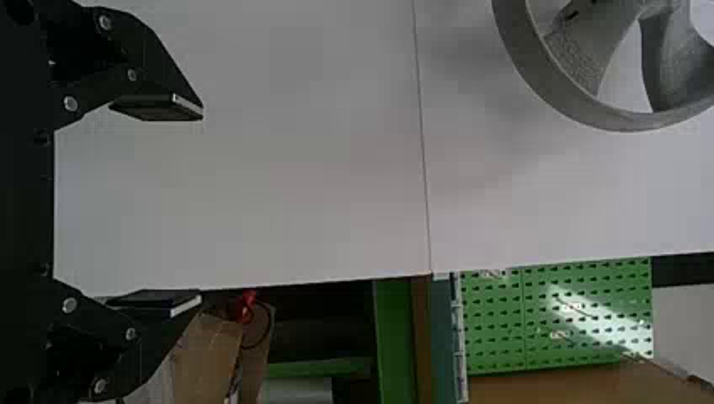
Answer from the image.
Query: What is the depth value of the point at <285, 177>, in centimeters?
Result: 43.6 cm.
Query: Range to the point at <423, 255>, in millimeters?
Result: 443 mm.
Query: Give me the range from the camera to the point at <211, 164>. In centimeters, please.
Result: 43.4 cm.
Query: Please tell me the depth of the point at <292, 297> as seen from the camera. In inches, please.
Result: 51.1 in.
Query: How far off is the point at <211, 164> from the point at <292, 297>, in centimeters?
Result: 94.4 cm.
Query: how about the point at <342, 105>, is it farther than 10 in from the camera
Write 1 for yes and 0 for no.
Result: 1
